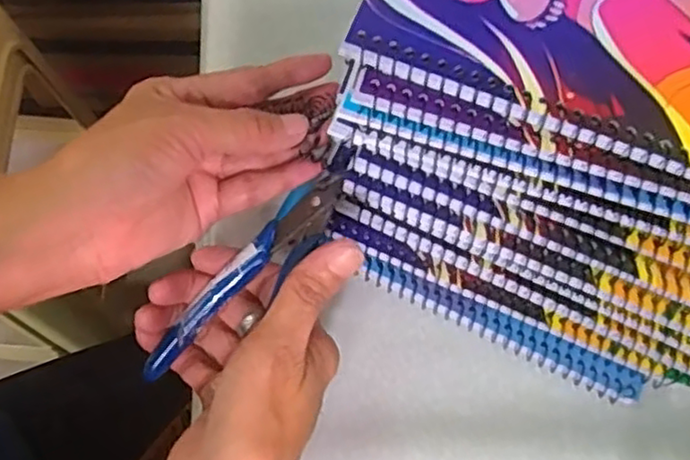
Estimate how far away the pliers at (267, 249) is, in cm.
31.9
